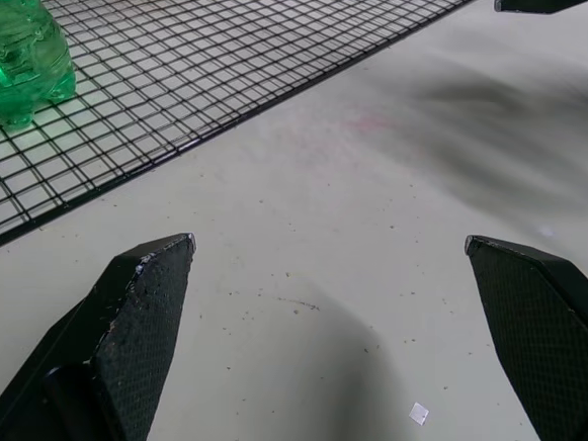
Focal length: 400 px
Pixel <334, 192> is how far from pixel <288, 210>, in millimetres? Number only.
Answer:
22
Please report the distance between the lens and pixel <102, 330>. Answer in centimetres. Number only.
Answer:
6.0
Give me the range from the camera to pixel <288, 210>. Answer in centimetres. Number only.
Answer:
15.9
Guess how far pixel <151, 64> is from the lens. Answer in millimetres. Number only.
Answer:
225
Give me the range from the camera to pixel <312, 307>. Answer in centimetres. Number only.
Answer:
13.2
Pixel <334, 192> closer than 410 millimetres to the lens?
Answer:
Yes
